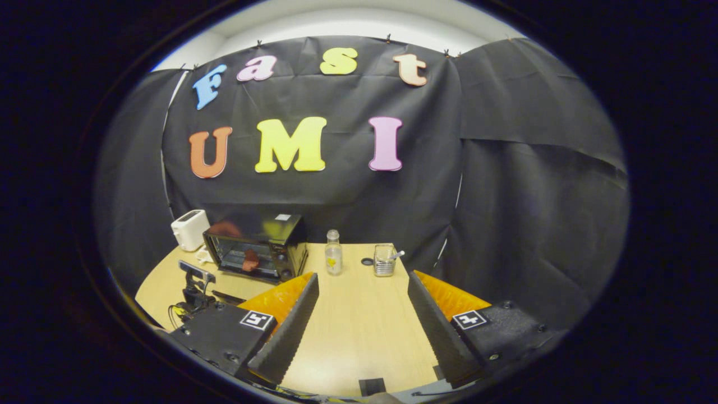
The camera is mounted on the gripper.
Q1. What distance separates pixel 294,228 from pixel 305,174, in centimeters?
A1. about 37 cm

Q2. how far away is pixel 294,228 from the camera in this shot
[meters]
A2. about 0.57 m

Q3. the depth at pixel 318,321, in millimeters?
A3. about 398 mm

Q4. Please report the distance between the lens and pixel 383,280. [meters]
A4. about 0.59 m

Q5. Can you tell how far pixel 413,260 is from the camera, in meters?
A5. about 1.02 m

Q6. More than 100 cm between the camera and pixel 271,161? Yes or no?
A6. no

